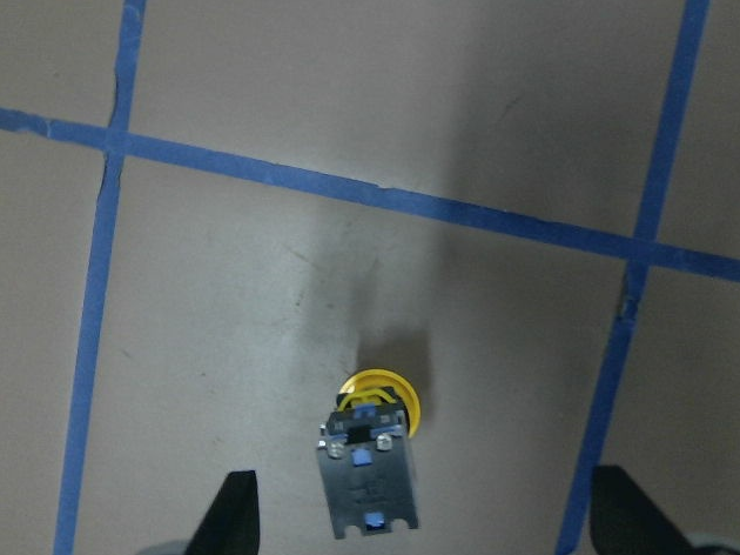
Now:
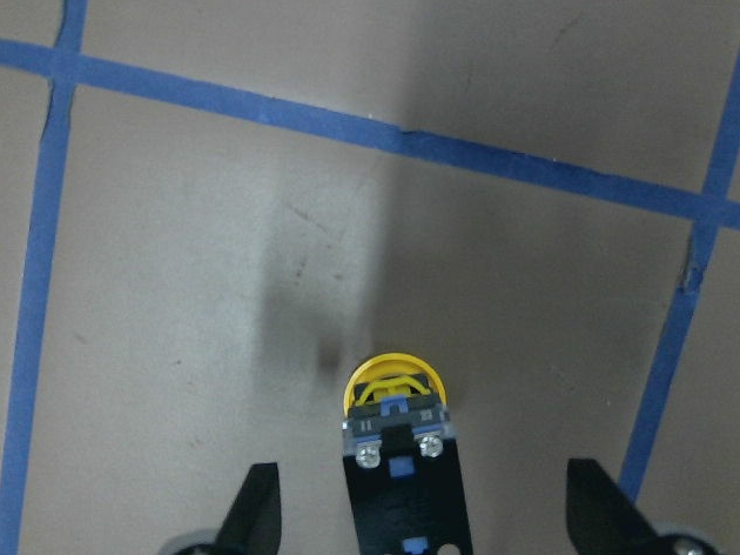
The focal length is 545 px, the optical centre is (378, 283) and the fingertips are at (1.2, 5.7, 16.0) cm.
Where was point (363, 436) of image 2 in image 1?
[336, 434]
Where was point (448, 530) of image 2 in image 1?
[398, 508]
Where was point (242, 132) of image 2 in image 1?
[252, 191]
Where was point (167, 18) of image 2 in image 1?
[194, 103]
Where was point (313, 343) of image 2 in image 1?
[310, 361]
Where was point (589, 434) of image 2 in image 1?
[544, 441]
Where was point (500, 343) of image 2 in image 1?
[465, 362]
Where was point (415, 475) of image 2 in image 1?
[372, 464]
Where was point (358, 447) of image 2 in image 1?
[331, 442]
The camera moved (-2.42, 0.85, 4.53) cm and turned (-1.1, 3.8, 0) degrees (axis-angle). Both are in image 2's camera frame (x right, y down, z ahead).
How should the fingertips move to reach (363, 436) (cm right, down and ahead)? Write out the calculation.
Same point in image 1: (336, 434)
Lens distortion: small
Without the rotation = (336, 434) rotated by (1.1, -3.8, 0) degrees = (300, 424)
Disparity in x = 300 - 363 = -63 px
Pixels from centre = 300 - 378 = -78 px
Depth = (focal length * move right - pixels from centre * move ahead) / disparity = (545 * (-2.42) - (-78) * 4.53) / (-63) = (-1318.9 - (-353.34)) / (-63) = -965.56 / (-63) = 15.3 cm
Right of the camera = (x - centre x) * depth / focal length = (363 - 378) * 15.3 / 545 = -0.4 cm
Down from the camera = (y - centre y) * depth / focal length = (436 - 283) * 15.3 / 545 = 4.3 cm
Offset = (right, down, depth) - fingertips = (-0.4, 4.3, 15.3) - (1.2, 5.7, 16.0) = (-1.6, -1.4, -0.7) cm
Would the fingertips close on that exact spot? maybe
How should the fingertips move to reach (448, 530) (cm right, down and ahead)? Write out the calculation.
Same point in image 1: (398, 508)
Lens distortion: small
Without the rotation = (398, 508) rotated by (1.1, -3.8, 0) degrees = (362, 496)
Disparity in x = 362 - 448 = -86 px
Pixels from centre = 362 - 378 = -16 px
Depth = (focal length * move right - pixels from centre * move ahead) / disparity = (545 * (-2.42) - (-16) * 4.53) / (-86) = (-1318.9 - (-72.48)) / (-86) = -1246.42 / (-86) = 14.5 cm
Right of the camera = (x - centre x) * depth / focal length = (448 - 378) * 14.5 / 545 = 1.9 cm
Down from the camera = (y - centre y) * depth / focal length = (530 - 283) * 14.5 / 545 = 6.6 cm
Offset = (right, down, depth) - fingertips = (1.9, 6.6, 14.5) - (1.2, 5.7, 16.0) = (0.7, 0.9, -1.5) cm
Would the fingertips close on that exact spot? yes
